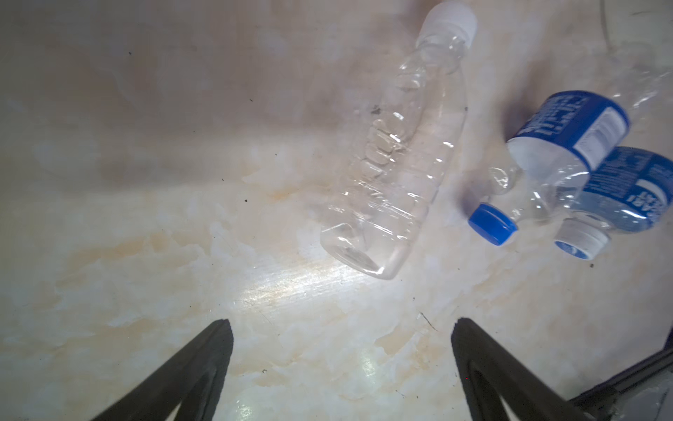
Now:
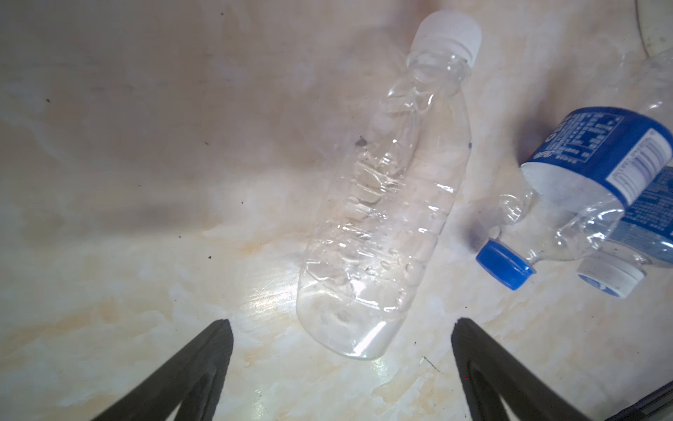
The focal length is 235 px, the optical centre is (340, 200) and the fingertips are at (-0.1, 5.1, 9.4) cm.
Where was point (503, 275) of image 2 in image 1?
[491, 231]
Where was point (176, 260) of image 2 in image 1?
[218, 200]
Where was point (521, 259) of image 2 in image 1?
[506, 217]
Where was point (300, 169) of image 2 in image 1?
[324, 129]
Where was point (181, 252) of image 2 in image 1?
[222, 194]
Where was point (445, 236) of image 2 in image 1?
[441, 201]
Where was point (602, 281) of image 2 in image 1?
[573, 244]
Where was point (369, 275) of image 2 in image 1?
[377, 229]
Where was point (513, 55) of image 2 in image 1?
[502, 48]
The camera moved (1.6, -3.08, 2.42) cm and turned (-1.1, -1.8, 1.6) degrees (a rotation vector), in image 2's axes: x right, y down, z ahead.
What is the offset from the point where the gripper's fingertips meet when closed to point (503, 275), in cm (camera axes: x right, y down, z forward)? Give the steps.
In image 1: (491, 231)
Lens distortion: small
Corrected for the turn = (491, 231) rotated by (1.1, 1.8, -1.6) degrees = (502, 223)
Parallax in y = 223 - 275 = -52 px
Pixels from centre = 223 - 200 = 23 px
Depth = (focal length × move down - pixels from centre × move ahead) / parallax = (235 × (-3.08) - 23 × 2.42) / (-52) = (-723.8 - 55.66) / (-52) = -779.46 / (-52) = 15.0 cm
Right of the camera ≈ 10.4 cm
Down from the camera ≈ 4.5 cm
From the fingertips = (right, down, depth) - fingertips = (10.4, 4.5, 15.0) - (-0.1, 5.1, 9.4) = (10.5, -0.6, 5.6) cm
Between the fingers? no
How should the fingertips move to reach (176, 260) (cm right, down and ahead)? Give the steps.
In image 1: (218, 200)
Lens distortion: small
Corrected for the turn = (218, 200) rotated by (1.1, 1.8, -1.6) degrees = (227, 199)
Parallax in y = 199 - 260 = -61 px
Pixels from centre = 199 - 200 = -1 px
Depth = (focal length × move down - pixels from centre × move ahead) / parallax = (235 × (-3.08) - (-1) × 2.42) / (-61) = (-723.8 - (-2.42)) / (-61) = -721.38 / (-61) = 11.8 cm
Right of the camera ≈ -8.2 cm
Down from the camera ≈ 2.8 cm
From the fingertips = (right, down, depth) - fingertips = (-8.2, 2.8, 11.8) - (-0.1, 5.1, 9.4) = (-8.1, -2.3, 2.4) cm
Between the fingers? no
